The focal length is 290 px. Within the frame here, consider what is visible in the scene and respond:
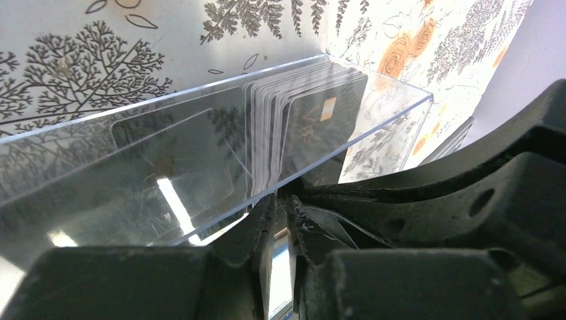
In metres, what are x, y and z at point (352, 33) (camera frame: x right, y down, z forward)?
(0.040, -0.075, 0.166)

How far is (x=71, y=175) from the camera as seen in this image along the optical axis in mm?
97

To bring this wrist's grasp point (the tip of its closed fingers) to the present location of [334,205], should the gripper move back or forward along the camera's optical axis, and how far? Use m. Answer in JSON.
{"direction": "back", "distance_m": 0.024}

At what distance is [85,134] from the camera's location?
0.094m

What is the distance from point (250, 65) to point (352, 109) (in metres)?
0.050

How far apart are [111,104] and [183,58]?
3.0 cm

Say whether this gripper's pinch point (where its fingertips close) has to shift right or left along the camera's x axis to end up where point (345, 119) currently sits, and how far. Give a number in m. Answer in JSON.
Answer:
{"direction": "right", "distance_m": 0.029}

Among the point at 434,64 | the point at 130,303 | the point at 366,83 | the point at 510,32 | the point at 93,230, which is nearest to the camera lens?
the point at 130,303

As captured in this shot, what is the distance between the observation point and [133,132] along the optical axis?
0.105 meters

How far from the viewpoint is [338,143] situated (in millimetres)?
118

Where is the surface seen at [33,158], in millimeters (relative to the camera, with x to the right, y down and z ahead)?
(-78, -1, 88)

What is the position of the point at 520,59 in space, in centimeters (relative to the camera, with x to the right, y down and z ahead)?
(39.5, -17.3, 47.4)

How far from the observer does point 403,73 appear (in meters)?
0.242

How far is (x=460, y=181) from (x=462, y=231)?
2.9 cm

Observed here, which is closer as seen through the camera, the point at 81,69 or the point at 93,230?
the point at 81,69

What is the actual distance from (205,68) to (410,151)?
342 mm

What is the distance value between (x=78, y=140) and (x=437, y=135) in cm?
46.9

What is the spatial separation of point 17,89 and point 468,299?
10.9 cm

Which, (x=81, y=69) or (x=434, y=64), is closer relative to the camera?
(x=81, y=69)

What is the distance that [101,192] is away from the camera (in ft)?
0.343

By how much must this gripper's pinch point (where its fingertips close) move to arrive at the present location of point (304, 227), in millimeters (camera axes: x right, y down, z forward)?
(9, 3, -54)

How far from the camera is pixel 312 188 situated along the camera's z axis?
0.149m

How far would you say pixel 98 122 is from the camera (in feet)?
0.313

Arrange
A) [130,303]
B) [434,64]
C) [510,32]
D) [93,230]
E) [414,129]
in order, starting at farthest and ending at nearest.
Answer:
[510,32], [414,129], [434,64], [93,230], [130,303]

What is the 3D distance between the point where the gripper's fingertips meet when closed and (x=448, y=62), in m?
0.268

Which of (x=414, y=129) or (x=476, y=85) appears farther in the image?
(x=476, y=85)

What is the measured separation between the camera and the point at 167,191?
0.400ft
